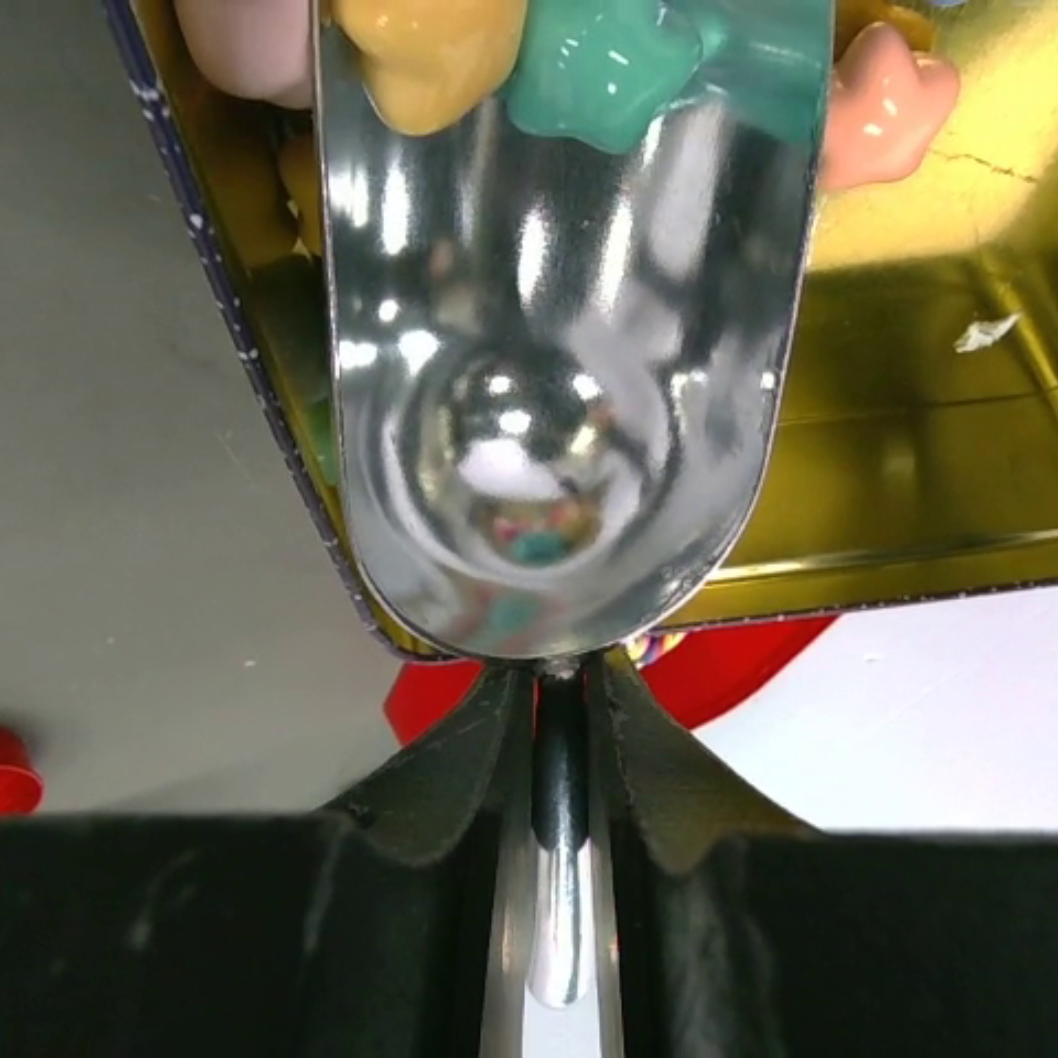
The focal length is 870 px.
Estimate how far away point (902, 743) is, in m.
0.527
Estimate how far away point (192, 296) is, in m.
0.149
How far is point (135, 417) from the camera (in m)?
0.163
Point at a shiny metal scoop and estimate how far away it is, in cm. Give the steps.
Position in the image: (565, 314)
Edge pixels: (509, 658), (563, 141)
Apparent size = √((563 − 509)² + (658 − 141)²) = 520 px
Physical size ≈ 6.7 cm
Depth = focal length × physical size ÷ apparent size = 870 × 6.7 ÷ 520 = 11.2 cm
